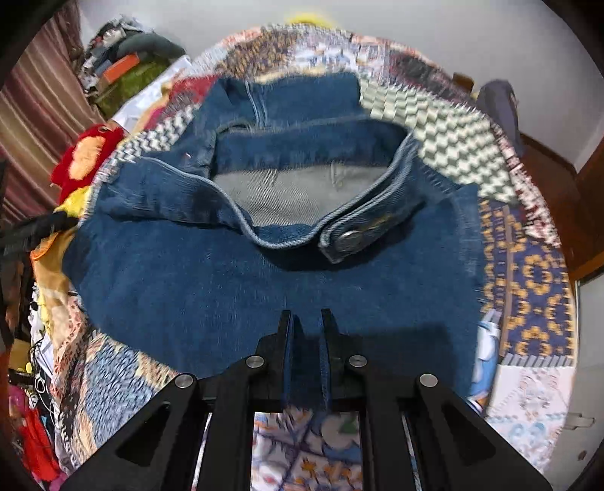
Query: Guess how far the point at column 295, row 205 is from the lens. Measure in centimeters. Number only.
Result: 16.7
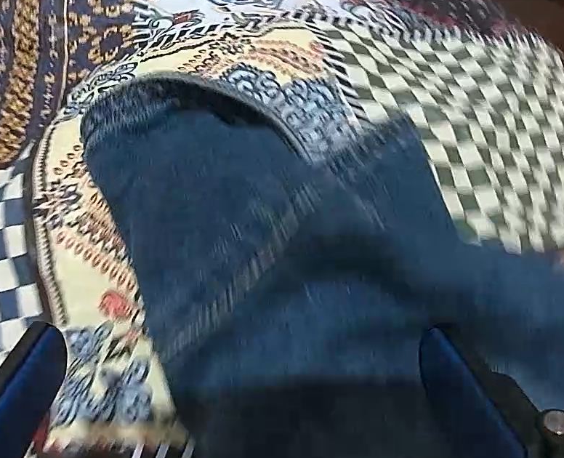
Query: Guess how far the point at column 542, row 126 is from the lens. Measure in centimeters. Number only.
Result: 28.9
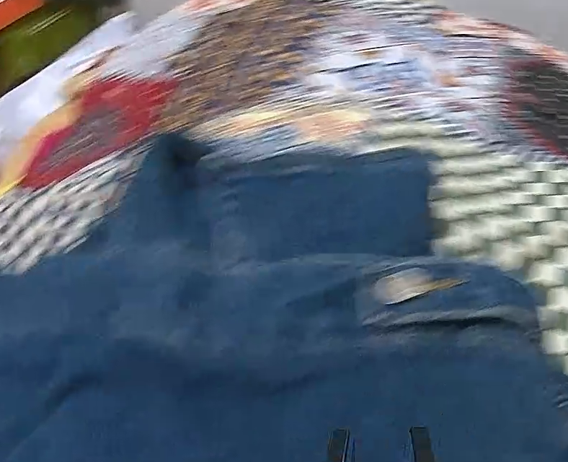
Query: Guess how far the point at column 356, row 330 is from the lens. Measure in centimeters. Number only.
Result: 19.6
